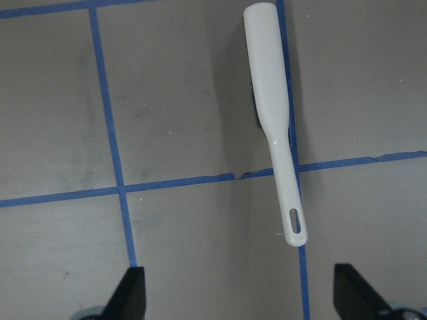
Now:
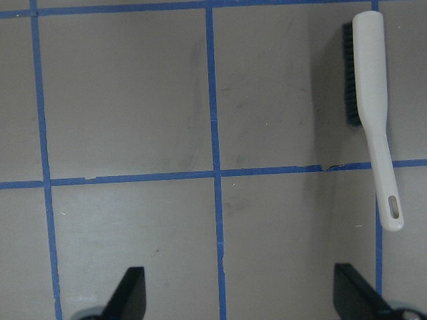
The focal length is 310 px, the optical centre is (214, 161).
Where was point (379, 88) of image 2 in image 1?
[279, 89]
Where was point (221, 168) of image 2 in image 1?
[125, 183]
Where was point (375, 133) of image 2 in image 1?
[277, 139]
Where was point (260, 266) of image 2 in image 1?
[177, 282]
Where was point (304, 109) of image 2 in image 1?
[209, 113]
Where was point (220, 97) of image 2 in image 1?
[115, 107]
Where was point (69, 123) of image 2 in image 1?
out of view
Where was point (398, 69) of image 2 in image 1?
[310, 62]
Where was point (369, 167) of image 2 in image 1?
hidden
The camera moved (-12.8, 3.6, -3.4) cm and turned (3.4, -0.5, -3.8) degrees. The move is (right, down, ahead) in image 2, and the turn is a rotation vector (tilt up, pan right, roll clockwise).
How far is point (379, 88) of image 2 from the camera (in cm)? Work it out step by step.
In image 1: (279, 89)
Lens distortion: small
With the camera's turn undone = (279, 89) rotated by (-3.4, 0.5, 3.8) degrees = (285, 113)
Disparity in x = 285 - 379 = -94 px
Pixels from centre = 285 - 214 = 71 px
Depth = (focal length * move right - pixels from centre * move ahead) / disparity = (310 * (-12.8) - 71 * (-3.4)) / (-94) = (-3968 - (-241.4)) / (-94) = -3726.6 / (-94) = 39.6 cm
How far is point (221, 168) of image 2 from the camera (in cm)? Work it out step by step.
In image 1: (125, 183)
Lens distortion: small
With the camera's turn undone = (125, 183) rotated by (-3.4, 0.5, 3.8) degrees = (126, 196)
Disparity in x = 126 - 221 = -95 px
Pixels from centre = 126 - 214 = -88 px
Depth = (focal length * move right - pixels from centre * move ahead) / disparity = (310 * (-12.8) - (-88) * (-3.4)) / (-95) = (-3968 - 299.2) / (-95) = -4267.2 / (-95) = 44.9 cm
